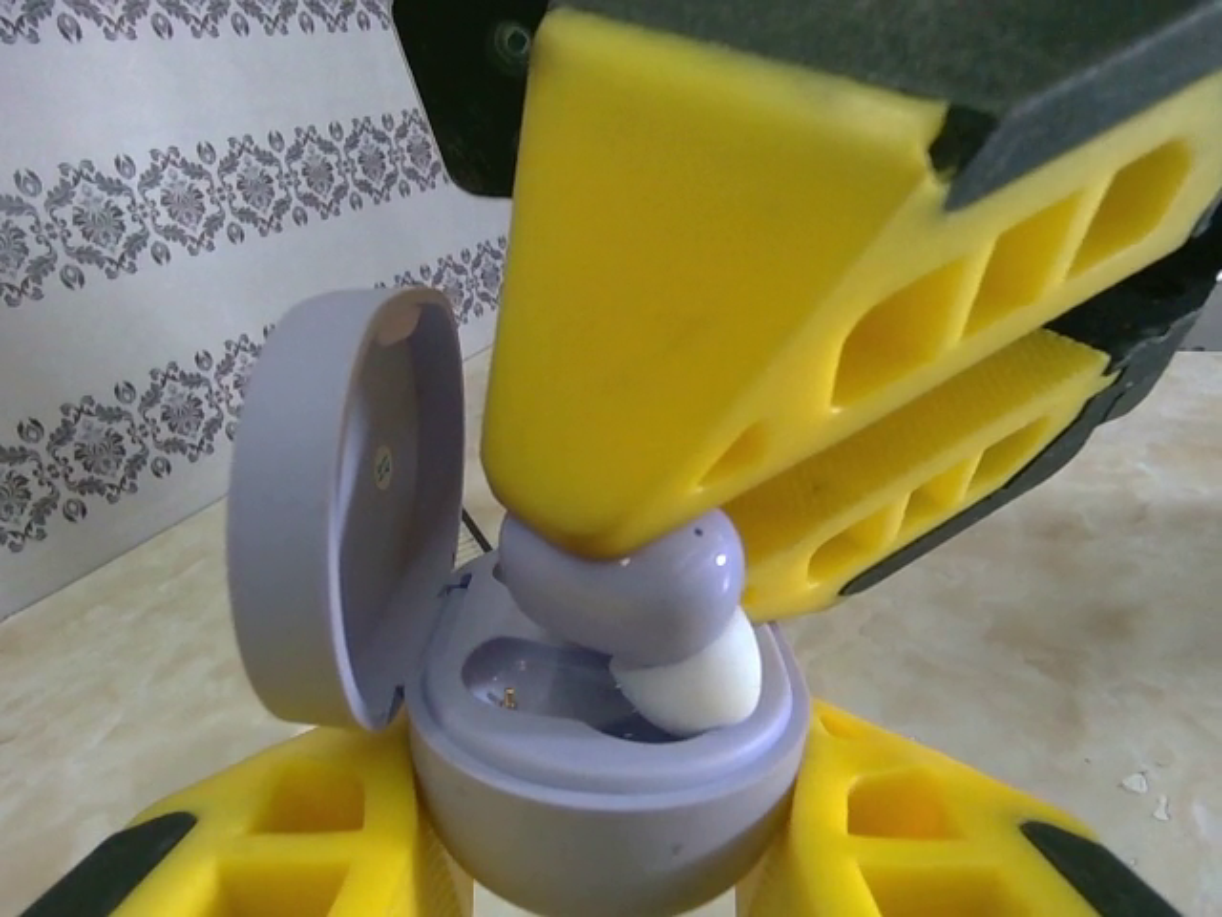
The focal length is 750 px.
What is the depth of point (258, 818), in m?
0.062
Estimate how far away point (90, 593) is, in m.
0.459
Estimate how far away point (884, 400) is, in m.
0.060
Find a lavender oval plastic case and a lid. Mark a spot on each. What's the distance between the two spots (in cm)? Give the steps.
Lavender oval plastic case: at (579, 810), depth ≈ 5.7 cm
Lid: at (340, 381), depth ≈ 5.5 cm
Offset across the image ≈ 3.7 cm
Depth offset = 5.7 - 5.5 = 0.2 cm
Distance = √(offset across the image² + depth offset²) = √(3.7² + 0.2²) = 3.7 cm
